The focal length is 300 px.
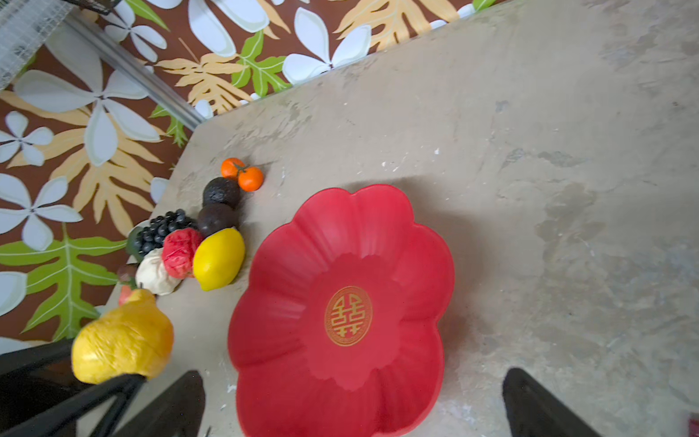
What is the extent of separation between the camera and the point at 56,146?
2.065 ft

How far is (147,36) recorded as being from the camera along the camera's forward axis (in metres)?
0.667

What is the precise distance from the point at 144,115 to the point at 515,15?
840 millimetres

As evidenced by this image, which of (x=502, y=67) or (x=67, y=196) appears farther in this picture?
(x=67, y=196)

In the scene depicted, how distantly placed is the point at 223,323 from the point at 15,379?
0.780 feet

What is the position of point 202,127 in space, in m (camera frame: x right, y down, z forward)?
(-0.395, -0.230, 0.810)

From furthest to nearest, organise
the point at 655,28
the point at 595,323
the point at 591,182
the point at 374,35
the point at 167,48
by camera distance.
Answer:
1. the point at 167,48
2. the point at 374,35
3. the point at 655,28
4. the point at 591,182
5. the point at 595,323

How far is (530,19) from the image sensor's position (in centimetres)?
37.8

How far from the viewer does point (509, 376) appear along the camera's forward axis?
0.086 m

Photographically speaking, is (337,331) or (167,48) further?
(167,48)

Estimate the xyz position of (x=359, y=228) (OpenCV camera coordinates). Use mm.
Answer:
(12, 11, 348)

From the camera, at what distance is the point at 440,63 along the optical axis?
0.431 metres

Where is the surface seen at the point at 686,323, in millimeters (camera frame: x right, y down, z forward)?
(221, 65, 195)

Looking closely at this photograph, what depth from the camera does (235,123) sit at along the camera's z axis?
0.711 meters

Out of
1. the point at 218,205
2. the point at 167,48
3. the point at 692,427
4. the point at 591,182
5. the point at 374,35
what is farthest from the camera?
the point at 167,48

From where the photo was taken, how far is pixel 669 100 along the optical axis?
25.8 centimetres

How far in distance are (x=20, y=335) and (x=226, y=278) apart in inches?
18.94

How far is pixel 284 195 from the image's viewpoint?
485 mm

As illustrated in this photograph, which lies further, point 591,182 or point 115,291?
point 115,291

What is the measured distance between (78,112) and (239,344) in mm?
676

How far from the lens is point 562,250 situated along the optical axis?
0.250m

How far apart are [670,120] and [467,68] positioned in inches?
8.53

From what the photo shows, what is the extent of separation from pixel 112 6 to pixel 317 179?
1.266 feet
